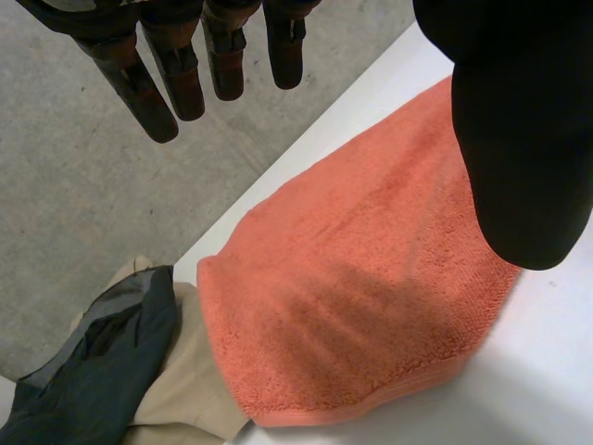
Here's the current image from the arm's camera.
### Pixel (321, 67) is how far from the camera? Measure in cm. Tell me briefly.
Along the camera's viewing axis, pixel (321, 67) is 77.1 cm out.

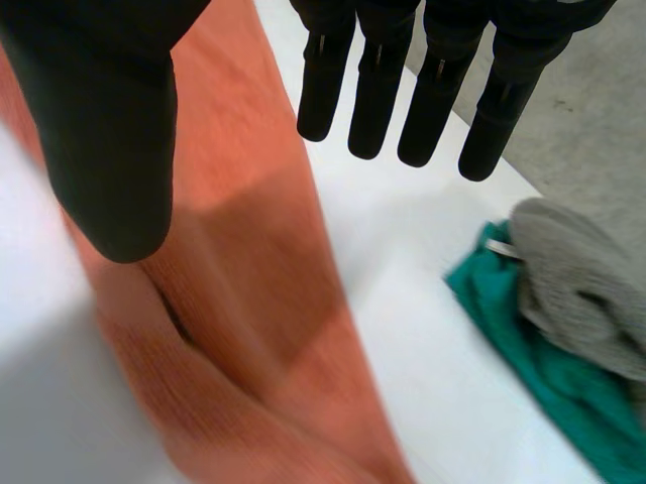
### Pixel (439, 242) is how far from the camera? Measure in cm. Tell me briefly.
Along the camera's viewing axis, pixel (439, 242) is 36.1 cm out.

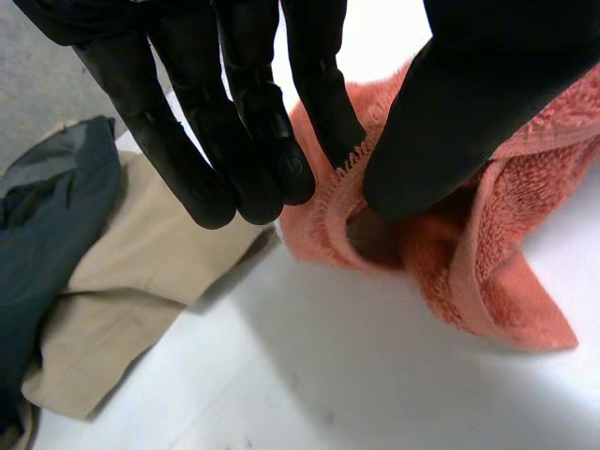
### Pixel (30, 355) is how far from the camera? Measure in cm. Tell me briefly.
Along the camera's viewing axis, pixel (30, 355) is 23.2 cm out.

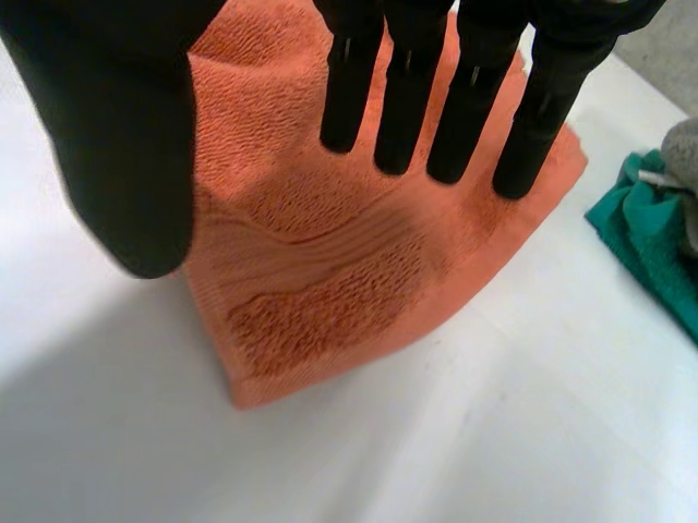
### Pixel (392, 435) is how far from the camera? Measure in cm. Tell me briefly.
Along the camera's viewing axis, pixel (392, 435) is 16.6 cm out.

